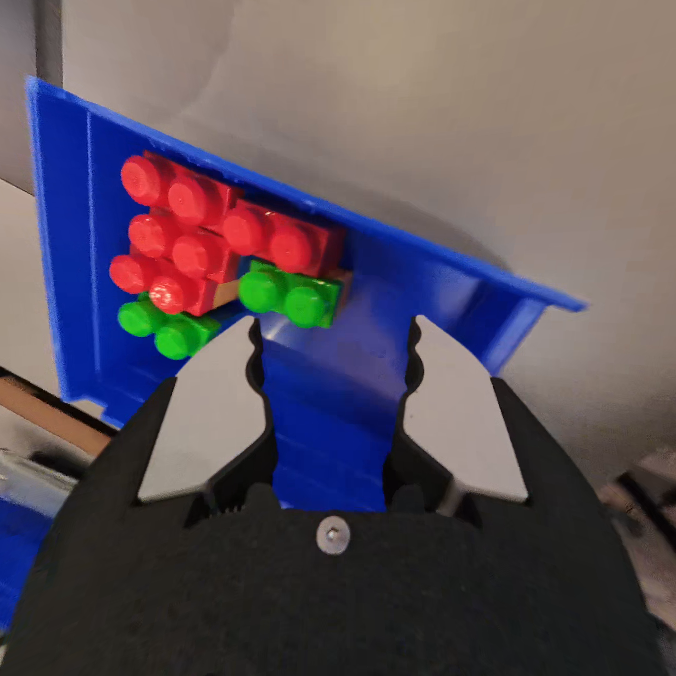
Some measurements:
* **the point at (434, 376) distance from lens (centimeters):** 8.9
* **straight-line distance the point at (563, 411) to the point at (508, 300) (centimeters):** 13.2
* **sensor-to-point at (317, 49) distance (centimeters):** 18.9
